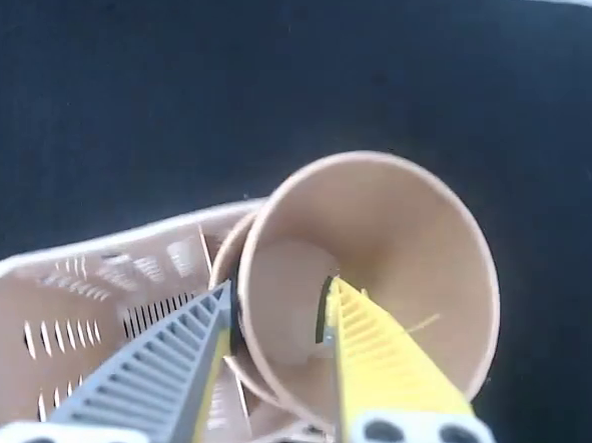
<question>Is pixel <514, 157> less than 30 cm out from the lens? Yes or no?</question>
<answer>no</answer>
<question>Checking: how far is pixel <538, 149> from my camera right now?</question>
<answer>The depth is 36 cm.</answer>
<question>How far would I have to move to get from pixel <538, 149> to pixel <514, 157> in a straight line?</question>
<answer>Close to 2 cm.</answer>
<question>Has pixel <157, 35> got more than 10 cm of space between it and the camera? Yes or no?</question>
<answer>yes</answer>
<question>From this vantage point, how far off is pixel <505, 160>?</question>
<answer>Close to 36 cm.</answer>
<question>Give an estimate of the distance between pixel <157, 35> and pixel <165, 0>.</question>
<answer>3 cm or so.</answer>
